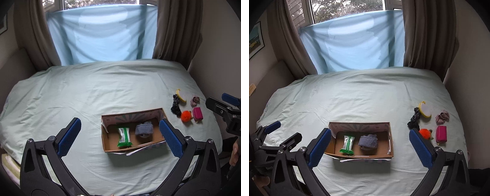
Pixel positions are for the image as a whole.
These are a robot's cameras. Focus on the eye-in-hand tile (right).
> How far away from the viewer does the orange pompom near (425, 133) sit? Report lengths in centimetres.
39.1cm.
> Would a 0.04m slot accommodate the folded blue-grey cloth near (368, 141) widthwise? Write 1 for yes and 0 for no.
0
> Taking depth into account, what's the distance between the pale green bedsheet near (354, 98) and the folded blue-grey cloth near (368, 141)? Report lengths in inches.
14.3in.
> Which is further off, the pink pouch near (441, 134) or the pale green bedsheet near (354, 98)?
The pale green bedsheet.
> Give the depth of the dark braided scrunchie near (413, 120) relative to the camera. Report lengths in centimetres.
47.7cm.
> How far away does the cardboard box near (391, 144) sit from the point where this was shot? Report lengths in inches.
14.0in.
